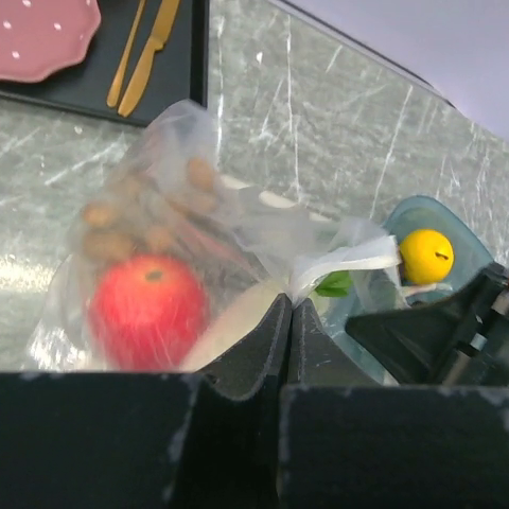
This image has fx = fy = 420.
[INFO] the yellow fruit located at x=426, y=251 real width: 7.5 cm
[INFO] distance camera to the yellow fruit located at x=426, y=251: 57.4 cm
